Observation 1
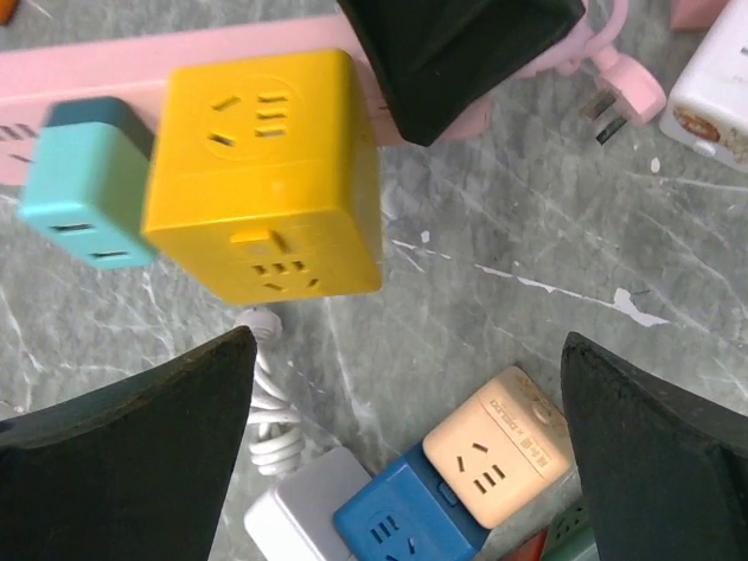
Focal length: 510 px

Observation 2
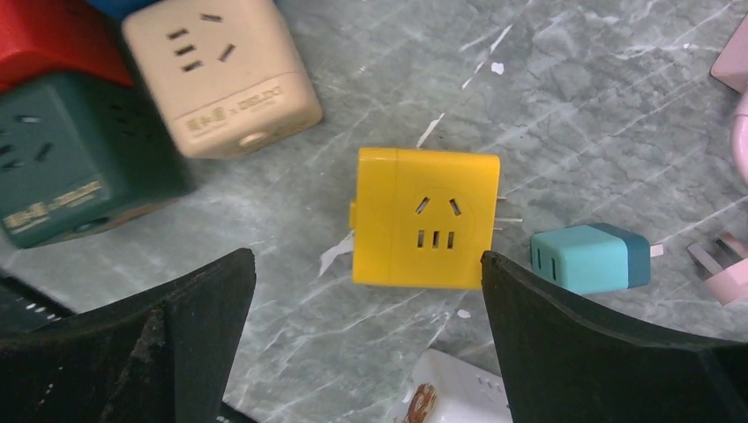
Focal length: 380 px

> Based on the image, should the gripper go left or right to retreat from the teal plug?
left
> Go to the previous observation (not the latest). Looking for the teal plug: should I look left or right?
left
